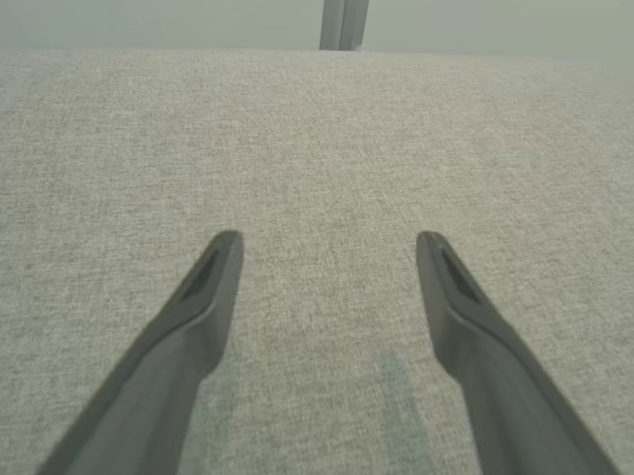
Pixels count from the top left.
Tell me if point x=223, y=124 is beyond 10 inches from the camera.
No

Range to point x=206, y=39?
22.9 inches or so.

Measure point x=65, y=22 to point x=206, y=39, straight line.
That's roughly 6.8 inches.

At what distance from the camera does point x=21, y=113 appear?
Its depth is about 7.7 inches.

